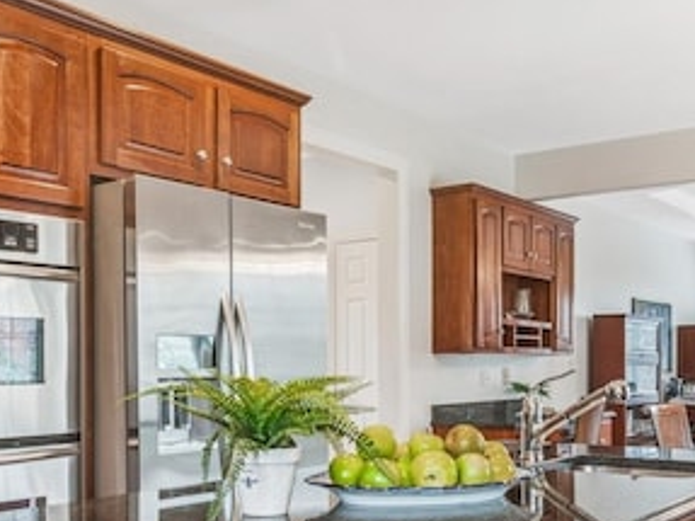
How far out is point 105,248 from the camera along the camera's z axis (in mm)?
3012

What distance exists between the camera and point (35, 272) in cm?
286

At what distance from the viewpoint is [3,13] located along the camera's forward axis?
2870 millimetres

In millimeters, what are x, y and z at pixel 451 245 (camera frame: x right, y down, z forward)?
(607, -80, 5199)

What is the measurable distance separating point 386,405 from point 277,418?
12.7 feet

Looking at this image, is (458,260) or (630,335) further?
(630,335)

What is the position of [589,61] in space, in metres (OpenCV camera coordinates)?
(1.17, -0.95, 4.33)

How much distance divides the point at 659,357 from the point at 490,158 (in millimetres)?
3129

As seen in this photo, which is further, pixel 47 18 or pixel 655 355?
pixel 655 355

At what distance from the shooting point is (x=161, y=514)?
157 centimetres

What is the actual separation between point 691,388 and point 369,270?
13.8 feet

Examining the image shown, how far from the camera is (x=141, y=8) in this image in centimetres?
385

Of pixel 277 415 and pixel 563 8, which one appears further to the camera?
pixel 563 8

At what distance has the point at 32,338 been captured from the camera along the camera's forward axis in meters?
2.83

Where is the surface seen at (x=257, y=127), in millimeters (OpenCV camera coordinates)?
(-350, -525, 3706)

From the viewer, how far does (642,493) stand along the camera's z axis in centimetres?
169

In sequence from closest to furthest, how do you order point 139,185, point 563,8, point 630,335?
point 139,185 < point 563,8 < point 630,335

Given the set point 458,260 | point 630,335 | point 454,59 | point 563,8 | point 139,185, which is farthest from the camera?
point 630,335

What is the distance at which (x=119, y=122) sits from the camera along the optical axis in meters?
3.18

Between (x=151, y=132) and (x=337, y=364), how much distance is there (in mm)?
3090

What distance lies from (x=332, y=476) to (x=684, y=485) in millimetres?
745

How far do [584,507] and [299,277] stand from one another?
2.14 metres

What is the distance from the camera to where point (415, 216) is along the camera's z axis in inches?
204
